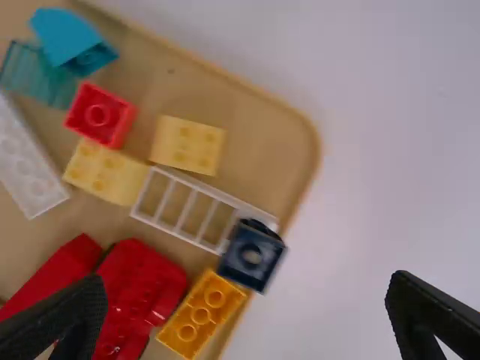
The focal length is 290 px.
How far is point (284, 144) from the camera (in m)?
0.216
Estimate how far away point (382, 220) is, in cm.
23.0
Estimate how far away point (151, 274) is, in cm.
20.0
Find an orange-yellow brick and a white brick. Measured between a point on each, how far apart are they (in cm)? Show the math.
Orange-yellow brick: at (200, 313), depth ≈ 20.7 cm
White brick: at (28, 157), depth ≈ 19.8 cm
Difference across the image ≈ 16.0 cm
Depth difference = 20.7 - 19.8 = 0.9 cm
Straight-line distance = √(difference across the image² + depth difference²) = √(16.0² + 0.9²) = 16.0 cm
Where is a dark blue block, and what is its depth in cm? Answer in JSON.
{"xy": [252, 255], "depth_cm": 17.6}
